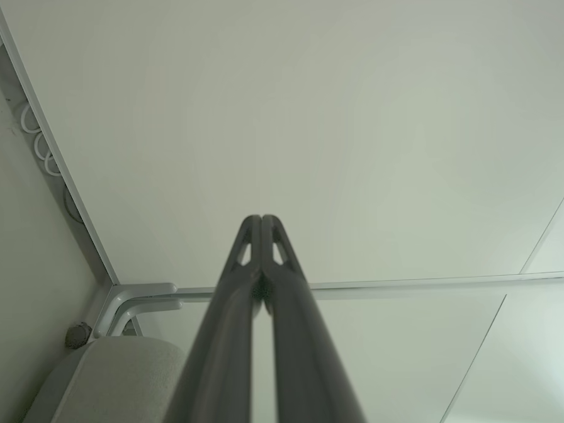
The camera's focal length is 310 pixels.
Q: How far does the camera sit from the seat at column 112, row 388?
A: Looks like 22.7in.
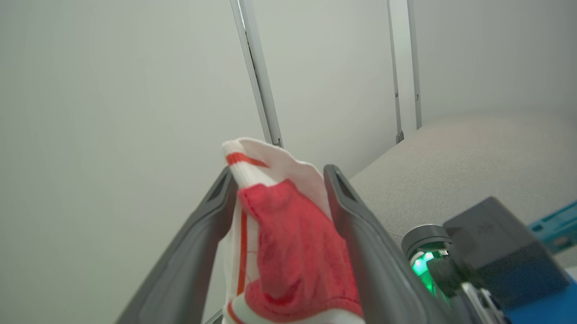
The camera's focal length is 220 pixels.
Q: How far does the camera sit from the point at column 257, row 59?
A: Looks like 28.3in.
